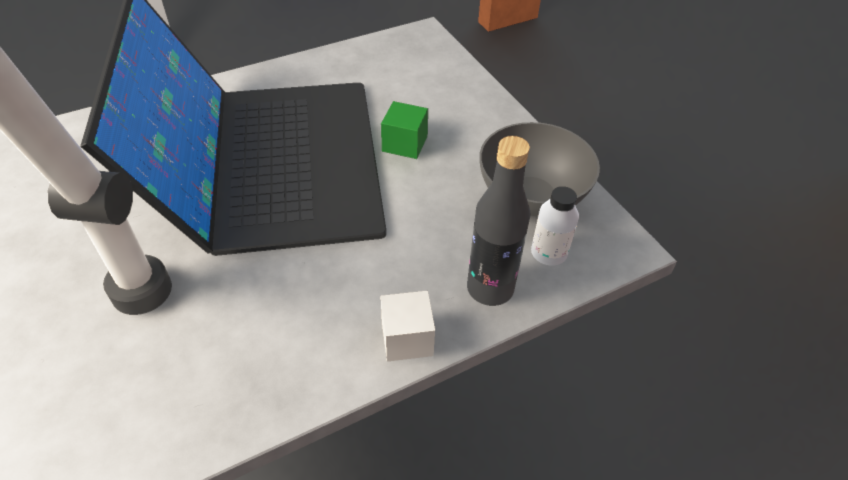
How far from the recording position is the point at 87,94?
2.060m

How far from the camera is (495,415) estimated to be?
136.8 cm

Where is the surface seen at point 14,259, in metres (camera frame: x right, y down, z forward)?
(-0.523, 0.025, 0.818)

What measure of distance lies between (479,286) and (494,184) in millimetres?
153

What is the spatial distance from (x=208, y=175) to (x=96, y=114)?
0.647ft

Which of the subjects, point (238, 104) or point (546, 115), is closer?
point (238, 104)

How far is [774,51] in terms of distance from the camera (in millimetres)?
2307

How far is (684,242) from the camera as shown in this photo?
5.578 ft

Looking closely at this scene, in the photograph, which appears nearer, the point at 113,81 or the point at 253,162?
the point at 113,81

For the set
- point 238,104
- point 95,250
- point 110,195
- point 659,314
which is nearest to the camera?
point 110,195

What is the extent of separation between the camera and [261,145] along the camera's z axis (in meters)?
0.950

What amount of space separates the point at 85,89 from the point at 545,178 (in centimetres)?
176.1

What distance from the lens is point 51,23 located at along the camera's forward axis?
2.327 m

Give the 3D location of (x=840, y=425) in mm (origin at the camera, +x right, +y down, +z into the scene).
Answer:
(891, 397, 1370)

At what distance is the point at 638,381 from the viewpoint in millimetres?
1428

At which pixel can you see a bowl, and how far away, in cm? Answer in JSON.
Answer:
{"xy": [545, 161], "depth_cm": 93.4}

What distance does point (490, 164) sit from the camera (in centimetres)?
90.6

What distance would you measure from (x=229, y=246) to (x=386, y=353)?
261mm
